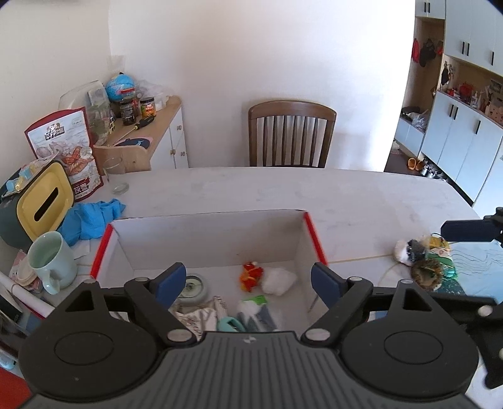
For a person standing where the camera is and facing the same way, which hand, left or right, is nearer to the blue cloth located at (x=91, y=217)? left
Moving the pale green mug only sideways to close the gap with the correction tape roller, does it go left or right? right
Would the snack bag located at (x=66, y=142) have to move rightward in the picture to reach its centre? yes
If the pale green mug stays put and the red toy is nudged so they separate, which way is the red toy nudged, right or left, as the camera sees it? right
